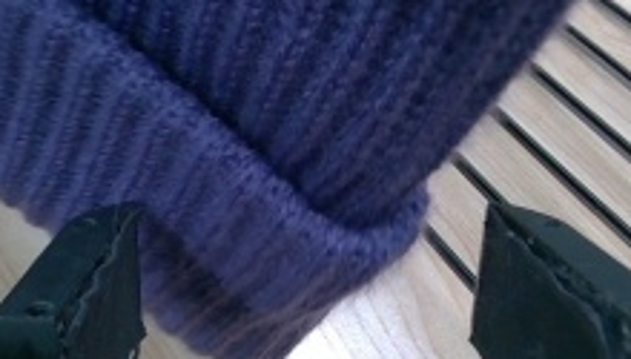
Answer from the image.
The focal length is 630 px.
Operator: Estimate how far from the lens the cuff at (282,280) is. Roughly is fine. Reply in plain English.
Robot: Judging by eye, the cuff at (282,280) is 118 mm from the camera.
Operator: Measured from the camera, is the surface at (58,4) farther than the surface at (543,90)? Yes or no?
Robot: no
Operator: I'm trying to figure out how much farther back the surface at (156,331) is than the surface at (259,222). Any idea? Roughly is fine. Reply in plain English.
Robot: Relative to the surface at (259,222), the surface at (156,331) is further back by 94 mm.
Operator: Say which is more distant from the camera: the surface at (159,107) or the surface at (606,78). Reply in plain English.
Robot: Between the surface at (606,78) and the surface at (159,107), the one that lies farther from the camera is the surface at (606,78).
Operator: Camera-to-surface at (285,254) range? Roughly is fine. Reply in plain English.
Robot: The camera sees the surface at (285,254) at a depth of 114 mm.
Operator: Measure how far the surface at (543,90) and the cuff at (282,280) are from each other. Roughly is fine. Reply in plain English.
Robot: The distance of the surface at (543,90) from the cuff at (282,280) is about 204 mm.
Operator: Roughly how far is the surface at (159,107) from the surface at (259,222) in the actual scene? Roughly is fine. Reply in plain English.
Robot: The direct distance between the surface at (159,107) and the surface at (259,222) works out to 27 mm.
